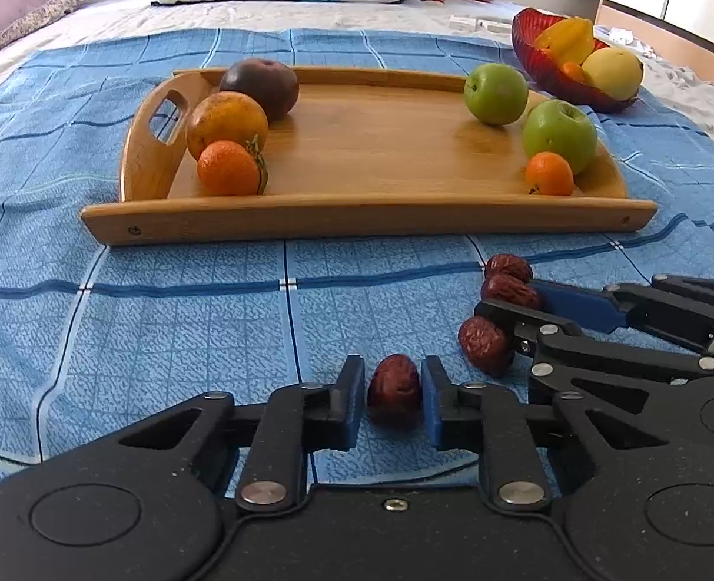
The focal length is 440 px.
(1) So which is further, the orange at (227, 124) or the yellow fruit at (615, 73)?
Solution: The yellow fruit.
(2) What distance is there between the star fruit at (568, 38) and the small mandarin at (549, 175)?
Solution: 41.2 centimetres.
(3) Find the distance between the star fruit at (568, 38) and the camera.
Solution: 50.3 centimetres.
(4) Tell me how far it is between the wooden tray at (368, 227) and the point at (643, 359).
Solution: 16.3 centimetres.
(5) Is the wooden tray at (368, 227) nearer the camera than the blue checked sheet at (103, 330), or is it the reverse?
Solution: The blue checked sheet.
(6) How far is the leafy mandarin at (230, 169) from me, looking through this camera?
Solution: 22.6 centimetres.
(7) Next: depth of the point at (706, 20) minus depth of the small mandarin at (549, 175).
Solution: 58.8 centimetres.
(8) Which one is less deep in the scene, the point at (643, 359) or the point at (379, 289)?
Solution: The point at (643, 359).
